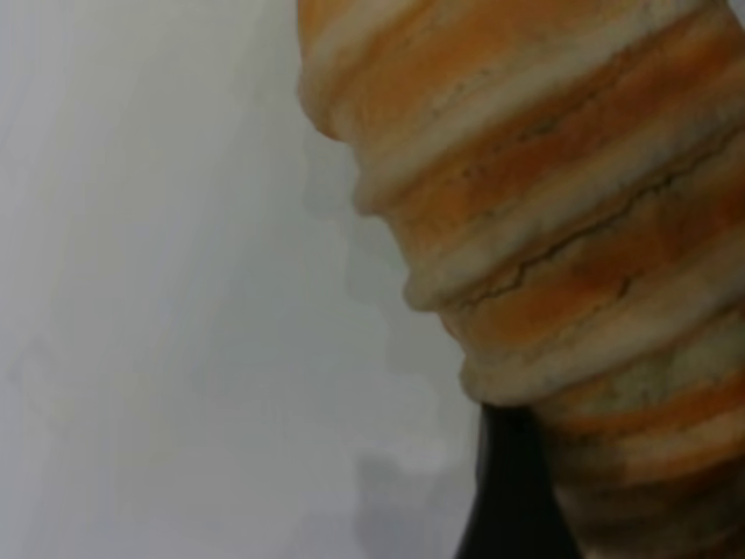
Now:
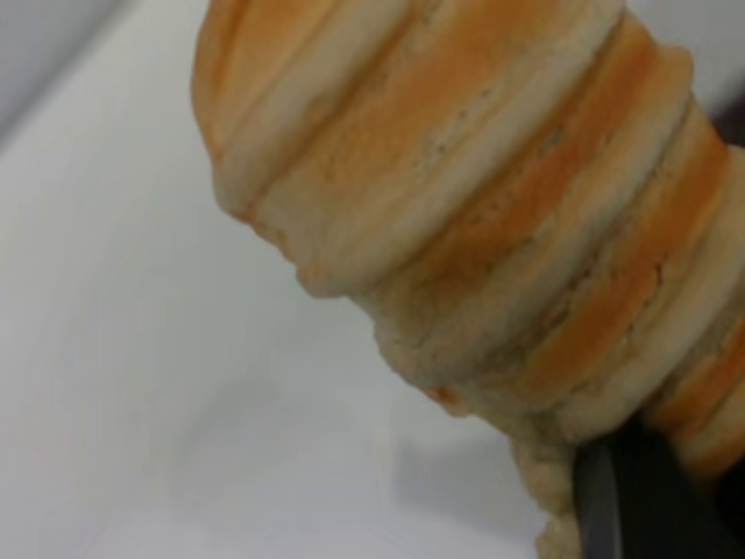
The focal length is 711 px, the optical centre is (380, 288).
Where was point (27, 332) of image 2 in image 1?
out of view
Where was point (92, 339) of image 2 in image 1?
out of view
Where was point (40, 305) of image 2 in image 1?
out of view
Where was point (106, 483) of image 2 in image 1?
out of view
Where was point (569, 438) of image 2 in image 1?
moved
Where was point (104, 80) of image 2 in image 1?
out of view
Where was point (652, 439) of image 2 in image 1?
on the gripper
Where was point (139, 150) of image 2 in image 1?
out of view
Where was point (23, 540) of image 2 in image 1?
out of view
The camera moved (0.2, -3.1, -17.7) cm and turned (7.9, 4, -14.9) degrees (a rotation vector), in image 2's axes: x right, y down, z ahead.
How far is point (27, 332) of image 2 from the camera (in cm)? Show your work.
Same point in image 1: out of view, so can't triangulate
Depth by eye ≈ 36.6 cm
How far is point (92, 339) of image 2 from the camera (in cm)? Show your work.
Same point in image 1: out of view, so can't triangulate
Depth by eye ≈ 35.5 cm
